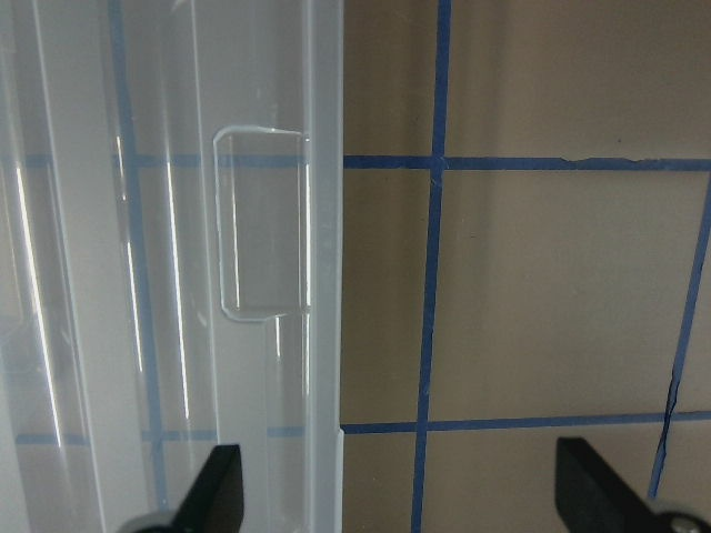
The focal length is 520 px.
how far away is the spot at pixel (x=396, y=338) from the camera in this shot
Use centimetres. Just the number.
45.1

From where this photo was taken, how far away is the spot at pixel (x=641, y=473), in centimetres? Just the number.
51.3

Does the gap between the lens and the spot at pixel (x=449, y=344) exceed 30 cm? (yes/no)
Yes

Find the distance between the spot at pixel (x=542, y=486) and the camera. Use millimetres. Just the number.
507

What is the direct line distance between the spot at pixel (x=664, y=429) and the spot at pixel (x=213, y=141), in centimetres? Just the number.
49.3

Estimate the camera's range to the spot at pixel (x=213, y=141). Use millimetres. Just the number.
394

